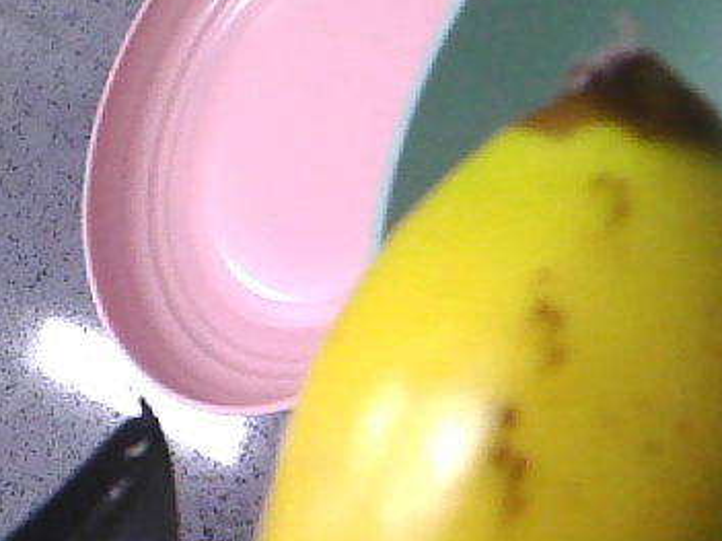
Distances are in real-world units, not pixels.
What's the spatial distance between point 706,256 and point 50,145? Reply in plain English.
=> Close to 421 millimeters.
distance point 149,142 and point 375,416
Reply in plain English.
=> It's about 329 millimeters.
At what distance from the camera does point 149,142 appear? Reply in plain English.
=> Somewhere near 389 millimeters.
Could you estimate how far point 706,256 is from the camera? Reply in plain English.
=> Maybe 76 millimeters.
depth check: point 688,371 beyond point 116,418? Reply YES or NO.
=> NO.
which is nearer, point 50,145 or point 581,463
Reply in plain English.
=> Going with point 581,463.
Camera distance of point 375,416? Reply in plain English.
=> Looks like 76 millimeters.
